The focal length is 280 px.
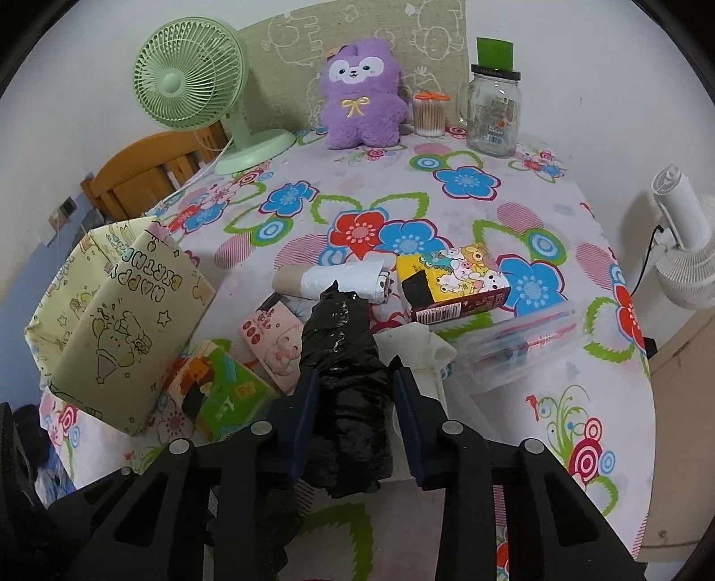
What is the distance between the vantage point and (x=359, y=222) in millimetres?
265

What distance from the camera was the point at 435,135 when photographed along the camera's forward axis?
1.269 ft

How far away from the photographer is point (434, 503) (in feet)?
0.389

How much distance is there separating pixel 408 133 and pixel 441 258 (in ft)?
1.152

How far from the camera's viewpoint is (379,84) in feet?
1.040

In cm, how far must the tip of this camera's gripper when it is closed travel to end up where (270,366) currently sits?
7.3

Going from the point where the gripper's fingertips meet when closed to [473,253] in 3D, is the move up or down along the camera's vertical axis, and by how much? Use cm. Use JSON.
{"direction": "up", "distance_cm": 7.5}

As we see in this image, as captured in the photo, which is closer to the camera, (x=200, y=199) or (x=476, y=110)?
(x=476, y=110)

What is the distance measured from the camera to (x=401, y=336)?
15.5cm

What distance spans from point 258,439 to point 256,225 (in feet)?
0.903

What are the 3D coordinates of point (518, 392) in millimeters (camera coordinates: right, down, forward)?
(104, 55, 147)

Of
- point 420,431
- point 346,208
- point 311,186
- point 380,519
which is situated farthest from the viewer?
point 311,186

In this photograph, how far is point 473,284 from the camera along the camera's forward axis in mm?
168

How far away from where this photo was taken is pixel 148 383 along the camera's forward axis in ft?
0.541

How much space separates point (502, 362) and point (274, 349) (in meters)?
0.145

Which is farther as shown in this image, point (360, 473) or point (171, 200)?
point (171, 200)

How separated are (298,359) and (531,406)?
0.501 feet

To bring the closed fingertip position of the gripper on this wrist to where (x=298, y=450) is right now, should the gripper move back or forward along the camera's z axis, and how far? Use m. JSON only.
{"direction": "back", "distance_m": 0.058}

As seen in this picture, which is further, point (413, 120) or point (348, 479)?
point (413, 120)

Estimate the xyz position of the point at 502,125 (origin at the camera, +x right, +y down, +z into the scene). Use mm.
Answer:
(204, -251, 281)

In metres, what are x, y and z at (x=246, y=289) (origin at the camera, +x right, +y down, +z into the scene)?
(-0.098, -0.015, 0.234)

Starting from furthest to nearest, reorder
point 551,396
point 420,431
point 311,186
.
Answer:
point 311,186 → point 551,396 → point 420,431

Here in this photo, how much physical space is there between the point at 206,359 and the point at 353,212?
200mm

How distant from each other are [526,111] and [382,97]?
0.935 feet

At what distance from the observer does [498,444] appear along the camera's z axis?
6.9 centimetres

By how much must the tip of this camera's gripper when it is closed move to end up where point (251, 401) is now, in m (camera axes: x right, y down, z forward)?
(-0.061, 0.019, 0.017)

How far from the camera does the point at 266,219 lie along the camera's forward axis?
0.298 m
